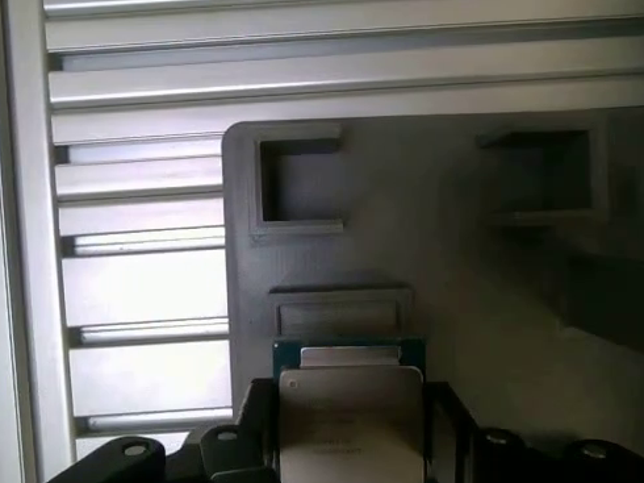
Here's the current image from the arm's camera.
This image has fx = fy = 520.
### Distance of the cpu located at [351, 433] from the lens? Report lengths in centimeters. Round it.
Estimated at 14 cm.

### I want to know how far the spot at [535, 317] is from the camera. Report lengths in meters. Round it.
It's about 0.22 m away.

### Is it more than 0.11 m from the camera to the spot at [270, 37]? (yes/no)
Yes

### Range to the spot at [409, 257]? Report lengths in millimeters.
Roughly 217 mm from the viewpoint.

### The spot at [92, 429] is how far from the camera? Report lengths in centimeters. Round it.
Around 23 cm.

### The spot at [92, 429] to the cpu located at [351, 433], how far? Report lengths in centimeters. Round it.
roughly 14 cm

